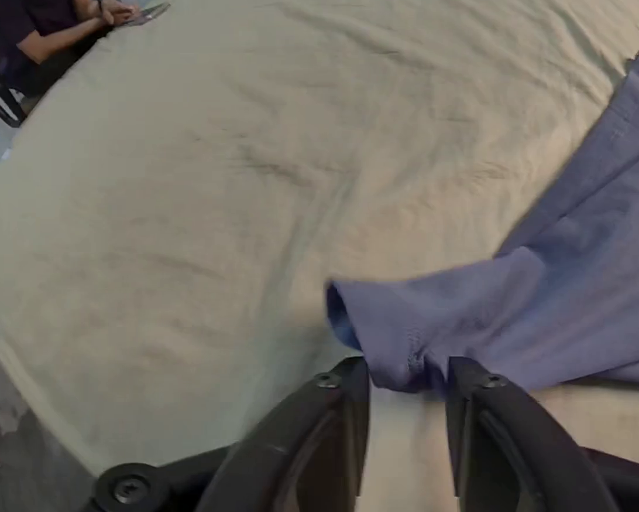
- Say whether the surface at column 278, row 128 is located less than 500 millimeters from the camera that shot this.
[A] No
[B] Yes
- [B]
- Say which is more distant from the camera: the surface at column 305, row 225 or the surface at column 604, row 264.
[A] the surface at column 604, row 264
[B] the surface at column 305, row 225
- [B]
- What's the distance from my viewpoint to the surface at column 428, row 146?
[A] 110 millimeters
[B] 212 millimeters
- [B]
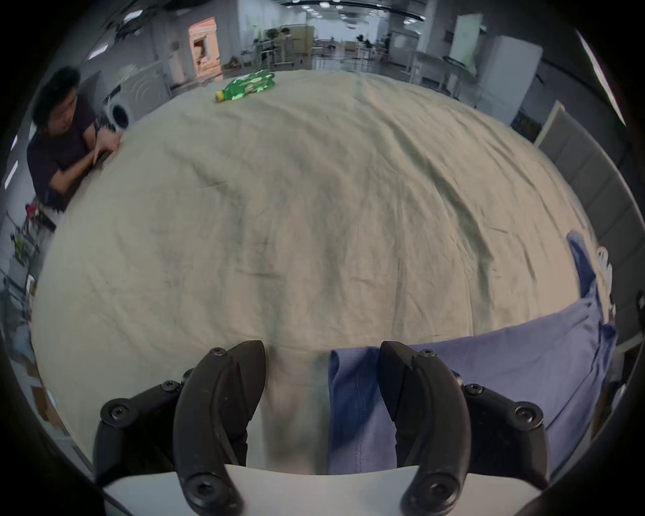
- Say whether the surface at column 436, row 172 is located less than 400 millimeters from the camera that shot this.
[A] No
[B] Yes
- [B]
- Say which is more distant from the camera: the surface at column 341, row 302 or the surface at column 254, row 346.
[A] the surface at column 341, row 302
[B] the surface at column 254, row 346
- [A]
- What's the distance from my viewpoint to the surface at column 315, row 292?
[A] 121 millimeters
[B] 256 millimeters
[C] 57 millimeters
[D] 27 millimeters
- [A]
